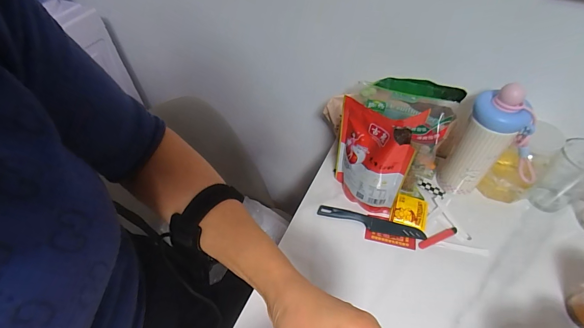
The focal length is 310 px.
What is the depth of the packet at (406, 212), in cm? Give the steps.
Edge pixels: (392, 207), (427, 218)
Physical span parallel to the image plane ~ 6.9 cm
Span in the image = sqrt((427 - 392)**2 + (218 - 207)**2) = 37 px
Depth = focal length * physical span / span in the image = 310 * 6.9 / 37 = 57.8 cm
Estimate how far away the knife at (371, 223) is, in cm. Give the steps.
Edge pixels: (317, 210), (427, 237)
Physical span parallel to the image plane ~ 21.0 cm
Span in the image = sqrt((427 - 317)**2 + (237 - 210)**2) = 113 px
Depth = focal length * physical span / span in the image = 310 * 21.0 / 113 = 57.6 cm
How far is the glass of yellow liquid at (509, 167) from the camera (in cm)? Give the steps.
Edge pixels: (552, 125), (493, 199)
Physical span parallel to the image plane ~ 17.1 cm
Span in the image = sqrt((552 - 493)**2 + (199 - 125)**2) = 95 px
Depth = focal length * physical span / span in the image = 310 * 17.1 / 95 = 55.8 cm
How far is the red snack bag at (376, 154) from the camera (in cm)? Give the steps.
Edge pixels: (384, 116), (367, 211)
Physical span parallel to the image plane ~ 16.8 cm
Span in the image = sqrt((384 - 367)**2 + (211 - 116)**2) = 97 px
Depth = focal length * physical span / span in the image = 310 * 16.8 / 97 = 53.7 cm
